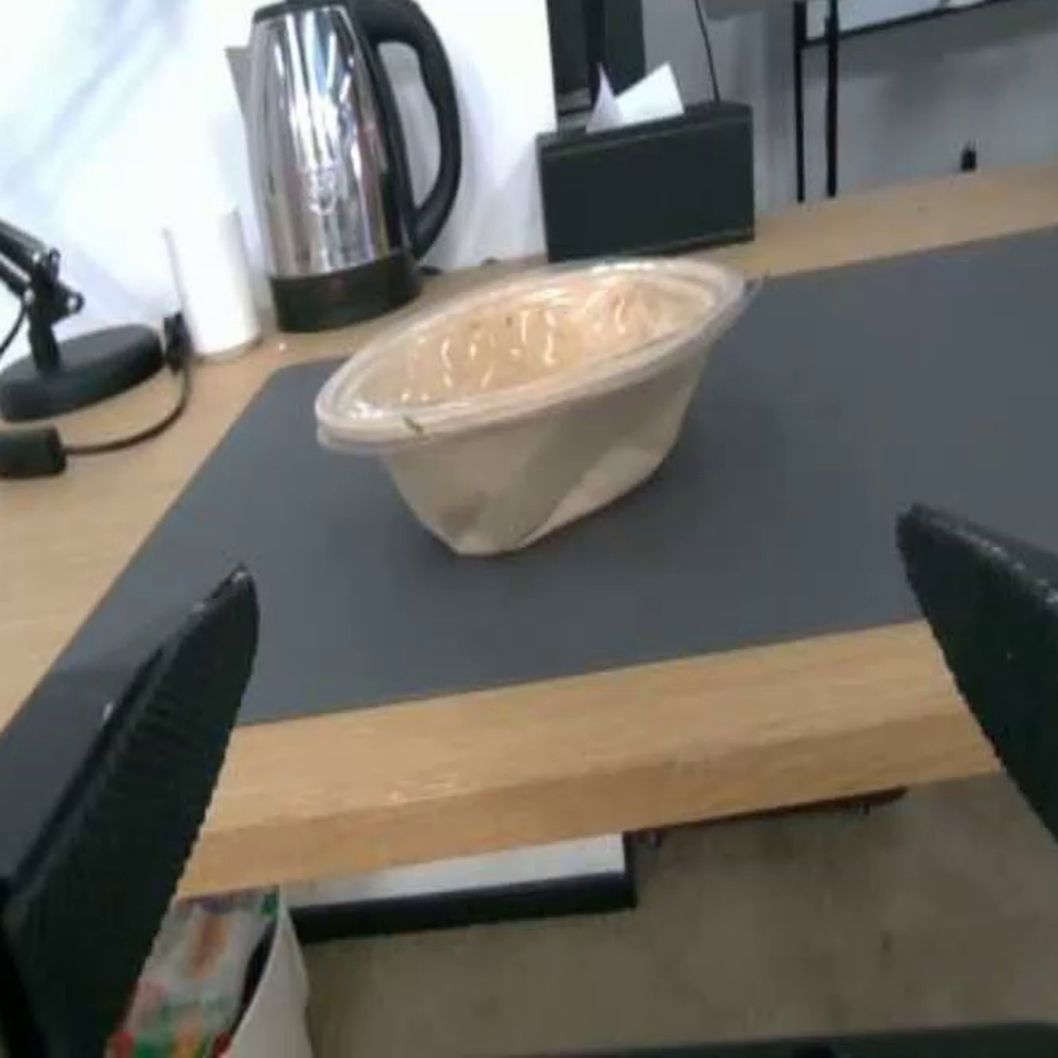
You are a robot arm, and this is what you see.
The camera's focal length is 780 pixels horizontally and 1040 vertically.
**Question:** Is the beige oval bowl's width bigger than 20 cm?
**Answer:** No.

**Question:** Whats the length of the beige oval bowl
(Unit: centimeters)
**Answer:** 17.0 cm.

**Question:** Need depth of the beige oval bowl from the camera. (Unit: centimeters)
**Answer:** 29.1 cm.

